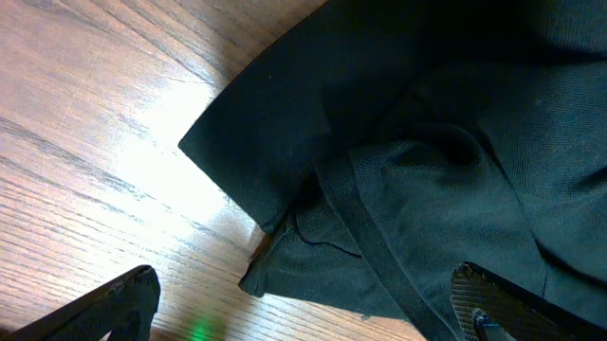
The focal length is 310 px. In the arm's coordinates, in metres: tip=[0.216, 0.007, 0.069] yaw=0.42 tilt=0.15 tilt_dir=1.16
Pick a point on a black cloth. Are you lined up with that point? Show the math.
Black cloth: at (403, 134)
Where the gripper would land: (287, 177)
Gap right in the picture ≈ 0.063 m
Gap up in the picture ≈ 0.026 m
Picture right, in the arm's axes = (cos(yaw), sin(yaw)) = (cos(0.42), sin(0.42)) = (0.913, 0.408)
Picture up, in the arm's axes = (-sin(yaw), cos(yaw)) = (-0.408, 0.913)
Move = gap right × picture right + gap up × picture up = 0.063 × (0.913, 0.408) + 0.026 × (-0.408, 0.913) = (0.047, 0.049) m
New position = tip + move = (0.216, 0.007) + (0.047, 0.049) = (0.263, 0.056) m
Distance to move = √(0.047² + 0.049²) = 0.068 m
Lined up (within 0.02 m)? 0.068 ≥ 0.02, so no
